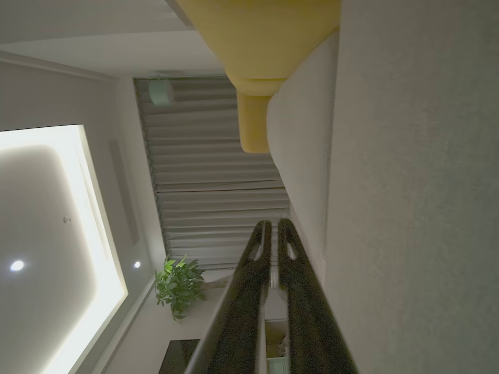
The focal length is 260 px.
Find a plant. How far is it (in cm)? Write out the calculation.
Location: (177, 283)
Edge pixels: (157, 303), (198, 268)
Size in the image = √((198 − 157)² + (303 − 268)²) = 54 px
Physical size ≈ 74.3 cm
Distance = focal length × physical size / size in the image = 260 × 74.3 / 54 = 357.7 cm
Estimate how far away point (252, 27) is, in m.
0.578
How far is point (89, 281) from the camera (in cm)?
287.4
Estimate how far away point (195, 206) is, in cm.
407.4
